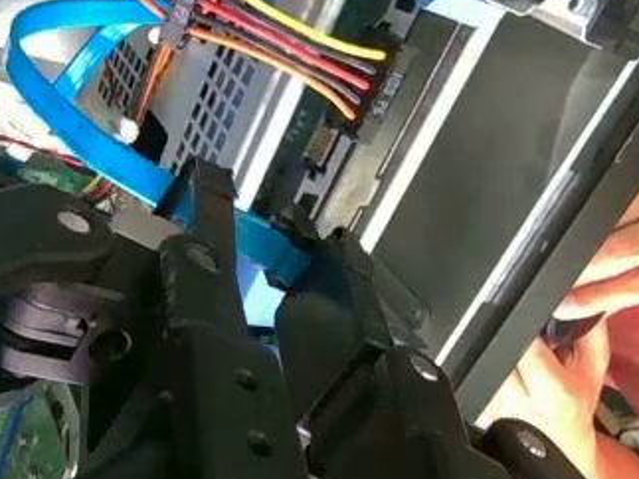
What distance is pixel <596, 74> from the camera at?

22.6 cm

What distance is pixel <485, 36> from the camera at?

20.2 cm

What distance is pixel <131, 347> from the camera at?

10.8 cm

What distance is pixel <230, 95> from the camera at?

21.6 cm

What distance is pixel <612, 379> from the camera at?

82.8 cm

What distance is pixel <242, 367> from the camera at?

9.1 cm

